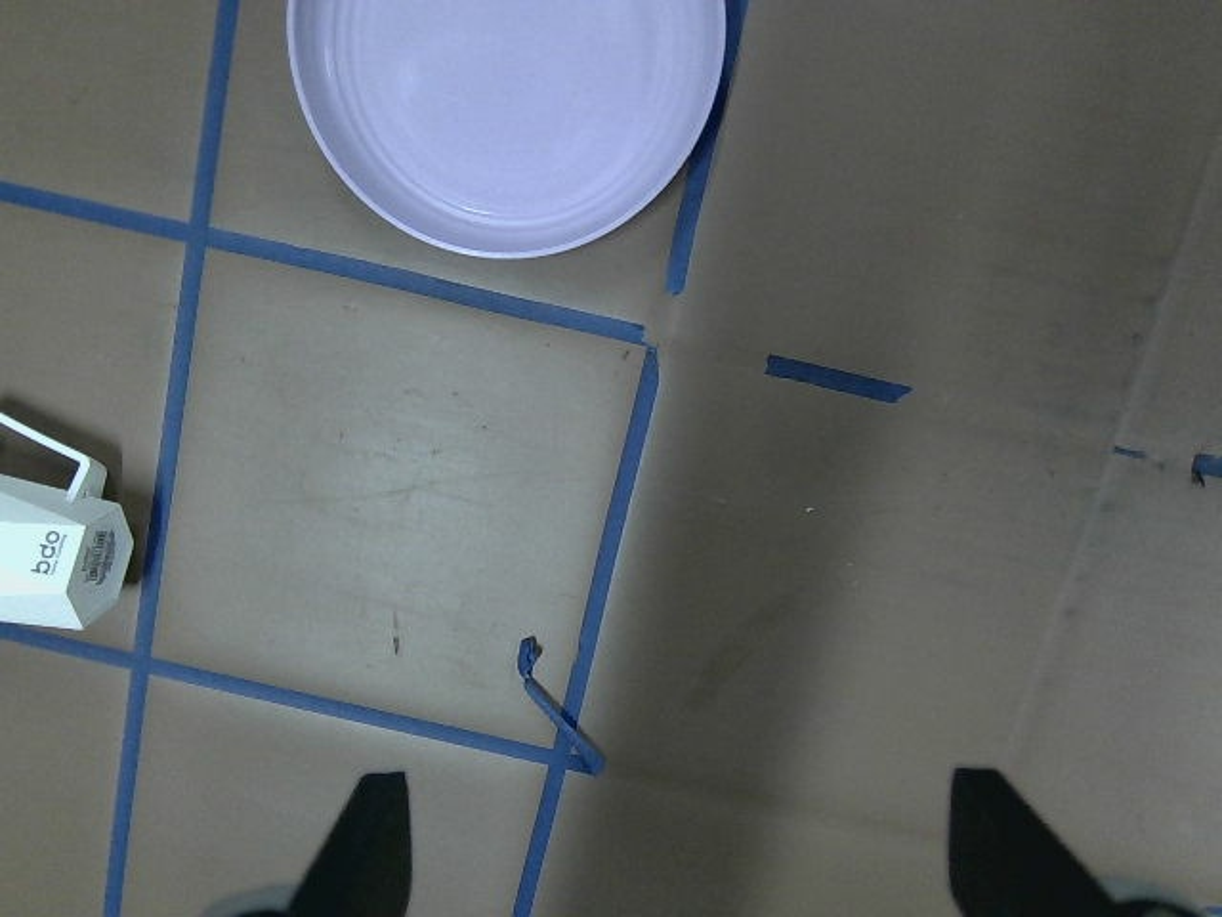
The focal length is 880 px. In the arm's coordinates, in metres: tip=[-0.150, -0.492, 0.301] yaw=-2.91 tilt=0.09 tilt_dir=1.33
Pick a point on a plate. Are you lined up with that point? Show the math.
Plate: at (506, 128)
Spot straight below the gripper: (664, 462)
Gap right in the image: about -0.076 m
Gap up in the image: about 0.166 m
Image right, in the arm's axes = (cos(yaw), sin(yaw)) = (cos(-2.91), sin(-2.91)) = (-0.973, -0.230)
Image up, in the arm's axes = (-sin(yaw), cos(yaw)) = (0.230, -0.973)
Move = gap right * image right + gap up * image up = -0.076 * (-0.973, -0.230) + 0.166 * (0.230, -0.973) = (0.112, -0.144) m
Target = tip + move = (-0.150, -0.492) + (0.112, -0.144) = (-0.038, -0.636) m
Length of the move = sqrt(0.112^2 + (-0.144)^2) = 0.182 m
Lined up (within 0.02 m)? 0.182 >= 0.02, so no
